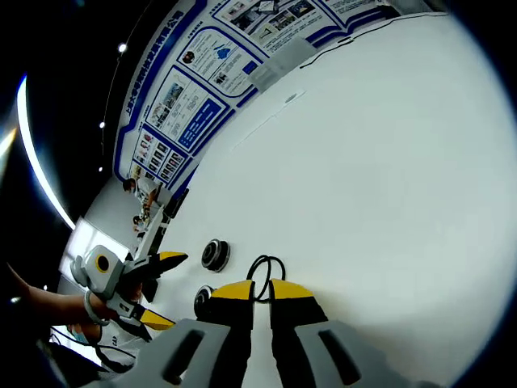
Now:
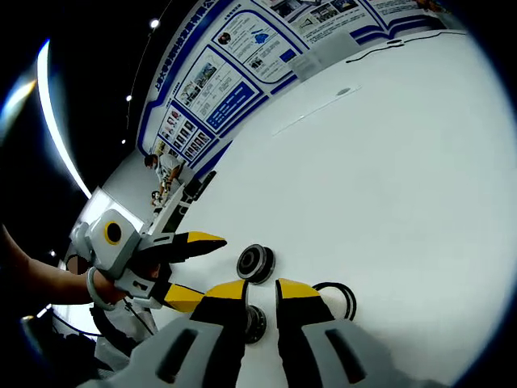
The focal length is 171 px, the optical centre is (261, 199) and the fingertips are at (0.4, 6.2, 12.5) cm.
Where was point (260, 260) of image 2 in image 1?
[216, 250]
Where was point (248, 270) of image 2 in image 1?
[208, 260]
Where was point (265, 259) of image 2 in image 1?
[220, 249]
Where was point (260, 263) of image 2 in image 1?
[216, 252]
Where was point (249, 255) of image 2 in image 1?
[208, 248]
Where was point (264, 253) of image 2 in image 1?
[219, 245]
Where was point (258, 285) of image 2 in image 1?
[218, 272]
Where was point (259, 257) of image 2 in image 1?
[215, 248]
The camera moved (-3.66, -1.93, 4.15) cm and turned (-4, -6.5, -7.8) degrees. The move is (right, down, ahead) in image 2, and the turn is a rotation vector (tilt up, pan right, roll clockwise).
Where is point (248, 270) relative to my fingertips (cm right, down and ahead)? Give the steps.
In image 1: (208, 260)
Lens distortion: small
Without the rotation = (208, 260) rotated by (4, 6.5, 7.8) degrees = (223, 239)
Disparity in y = 239 - 270 = -31 px
Pixels from centre = 239 - 199 = 40 px
Depth = (focal length * move down - pixels from centre * move ahead) / disparity = (171 * (-1.93) - 40 * 4.15) / (-31) = (-330.03 - 166) / (-31) = -496.03 / (-31) = 16.0 cm
Right of the camera ≈ -1.3 cm
Down from the camera ≈ 7.1 cm
Offset = (right, down, depth) - fingertips = (-1.3, 7.1, 16.0) - (0.4, 6.2, 12.5) = (-1.7, 0.9, 3.5) cm
Is that point where the fingertips would close? no
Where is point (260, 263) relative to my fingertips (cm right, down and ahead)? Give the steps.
In image 1: (216, 252)
Lens distortion: small
Without the rotation = (216, 252) rotated by (4, 6.5, 7.8) degrees = (231, 233)
Disparity in y = 233 - 263 = -30 px
Pixels from centre = 233 - 199 = 34 px
Depth = (focal length * move down - pixels from centre * move ahead) / disparity = (171 * (-1.93) - 34 * 4.15) / (-30) = (-330.03 - 141.1) / (-30) = -471.13 / (-30) = 15.7 cm
Right of the camera ≈ -0.1 cm
Down from the camera ≈ 6.1 cm
Offset = (right, down, depth) - fingertips = (-0.1, 6.1, 15.7) - (0.4, 6.2, 12.5) = (-0.5, -0.1, 3.2) cm
Is that point where the fingertips would close? no
